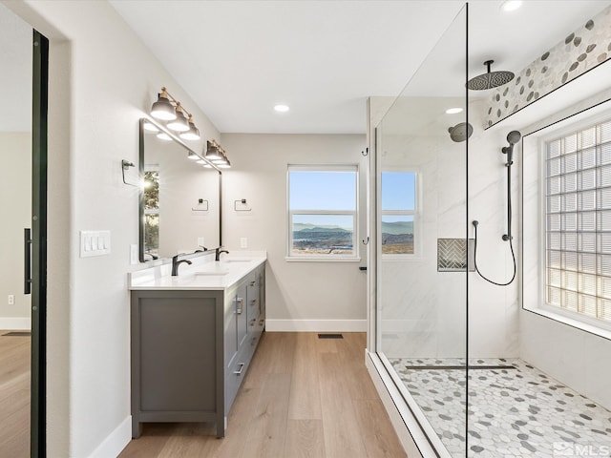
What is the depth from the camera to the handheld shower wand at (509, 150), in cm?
260.5
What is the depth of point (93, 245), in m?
1.479
